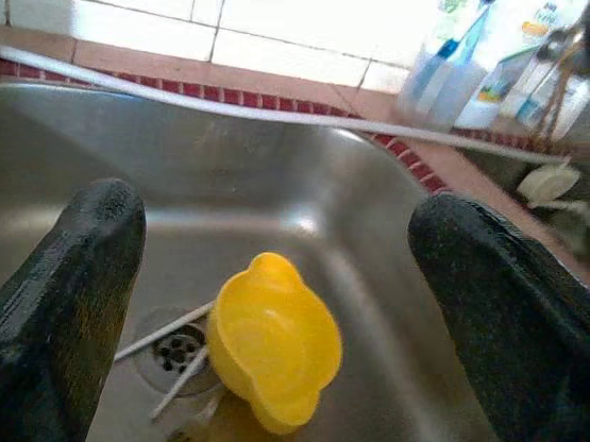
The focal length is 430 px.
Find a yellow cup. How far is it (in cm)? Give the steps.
Location: (273, 338)
Edges: (224, 284), (319, 397)
Span in the image = √((319 - 224)² + (397 - 284)²) = 148 px
Real span ≈ 10.5 cm
Depth = focal length × real span / span in the image = 430 × 10.5 / 148 = 30.5 cm
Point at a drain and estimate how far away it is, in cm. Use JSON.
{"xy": [175, 349], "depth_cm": 35.0}
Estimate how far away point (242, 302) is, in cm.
33.8
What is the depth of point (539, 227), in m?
0.357
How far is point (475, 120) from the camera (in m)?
0.500
